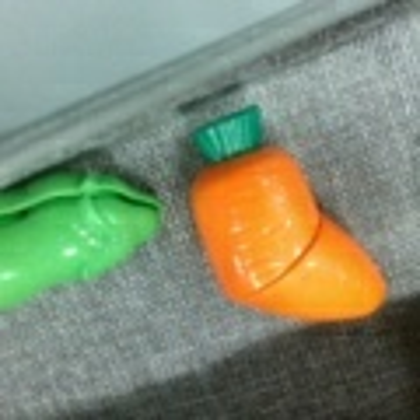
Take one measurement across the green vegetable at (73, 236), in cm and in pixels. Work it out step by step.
Physical size ~ 3.0 cm
Edges: (51, 176), (88, 278)
Apparent size = sqrt((88 - 51)**2 + (278 - 176)**2) = 109 px
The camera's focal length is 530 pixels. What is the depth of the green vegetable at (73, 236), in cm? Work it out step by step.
Distance from the camera = focal length * physical size / apparent size = 530 * 3.0 / 109 = 14.6 cm
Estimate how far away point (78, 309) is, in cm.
18.0
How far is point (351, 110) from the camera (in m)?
0.164
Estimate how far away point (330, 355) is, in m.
0.184
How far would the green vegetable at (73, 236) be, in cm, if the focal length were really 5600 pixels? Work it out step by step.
Distance from the camera = focal length * physical size / apparent size = 5600 * 3.0 / 109 = 154.1 cm
